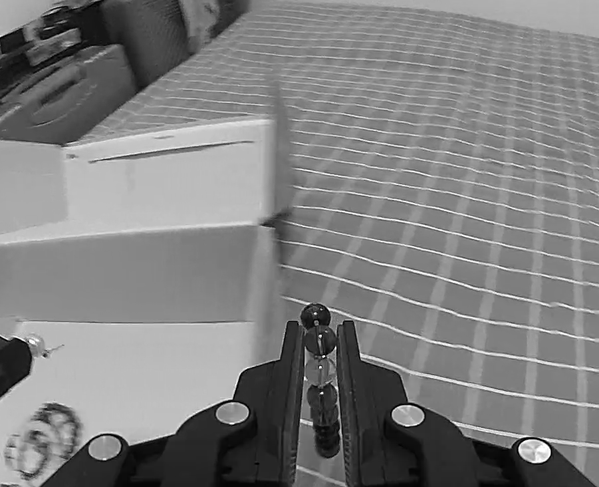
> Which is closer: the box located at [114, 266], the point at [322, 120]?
box located at [114, 266]
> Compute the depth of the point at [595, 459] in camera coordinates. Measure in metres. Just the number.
0.226
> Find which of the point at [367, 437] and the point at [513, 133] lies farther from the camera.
point at [513, 133]
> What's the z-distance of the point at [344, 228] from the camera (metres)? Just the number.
0.468
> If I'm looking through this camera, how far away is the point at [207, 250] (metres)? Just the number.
0.319
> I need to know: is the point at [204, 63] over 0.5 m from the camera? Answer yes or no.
yes
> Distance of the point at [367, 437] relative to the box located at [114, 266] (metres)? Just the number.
0.318
